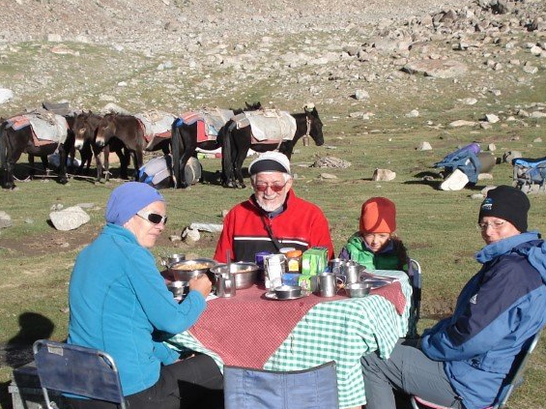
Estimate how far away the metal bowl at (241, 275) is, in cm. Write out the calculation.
Endpoints: (217, 273), (259, 269)
Actual span ≈ 28.7 cm
Span in the image = √((259 − 217)² + (273 − 269)²) = 42 px
Focal length ≈ 840 px
Distance = focal length × actual span / span in the image = 840 × 28.7 / 42 = 574.0 cm
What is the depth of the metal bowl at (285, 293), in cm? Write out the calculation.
Endpoints: (267, 293), (302, 294)
Actual span ≈ 22.1 cm
Span in the image = √((302 − 267)² + (294 − 293)²) = 35 px
Distance = focal length × actual span / span in the image = 840 × 22.1 / 35 = 530.4 cm
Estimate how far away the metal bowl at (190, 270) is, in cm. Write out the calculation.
Endpoints: (169, 278), (210, 259)
Actual span ≈ 32.2 cm
Span in the image = √((210 − 169)² + (278 − 259)²) = 45 px
Distance = focal length × actual span / span in the image = 840 × 32.2 / 45 = 601.1 cm
